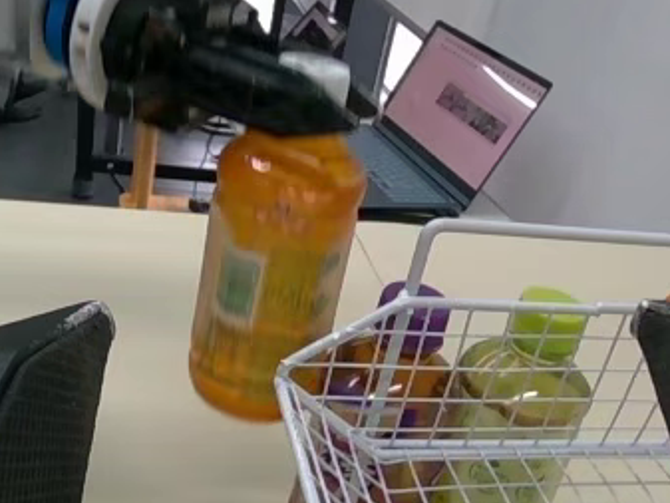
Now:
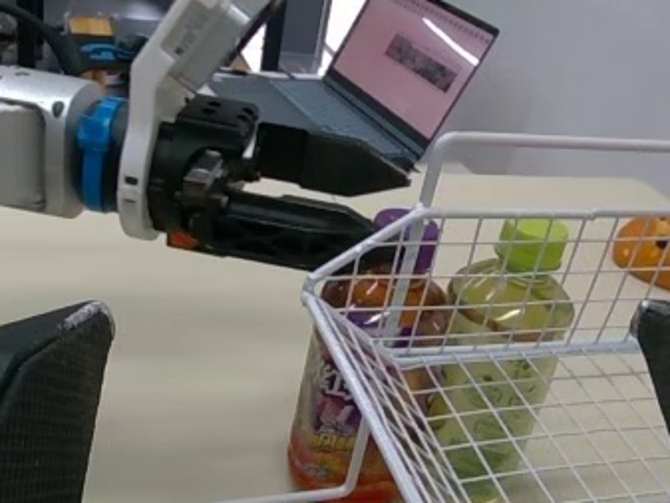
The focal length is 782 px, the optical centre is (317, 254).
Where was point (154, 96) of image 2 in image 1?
moved
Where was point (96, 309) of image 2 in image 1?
on the gripper
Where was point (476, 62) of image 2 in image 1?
[527, 115]
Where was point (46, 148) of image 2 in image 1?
moved
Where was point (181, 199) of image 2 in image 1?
moved
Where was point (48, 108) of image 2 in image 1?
moved
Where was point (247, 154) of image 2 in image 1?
moved
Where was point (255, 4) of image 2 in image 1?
moved
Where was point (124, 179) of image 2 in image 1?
moved
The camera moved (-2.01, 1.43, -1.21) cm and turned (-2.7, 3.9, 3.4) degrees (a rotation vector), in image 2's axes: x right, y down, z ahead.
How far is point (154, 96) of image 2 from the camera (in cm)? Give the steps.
In image 1: it moved, so can't triangulate
Depth by eye ≈ 30.7 cm
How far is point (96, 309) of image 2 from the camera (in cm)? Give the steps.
In image 1: it moves with the camera, so can't triangulate
Depth by eye ≈ 9.3 cm
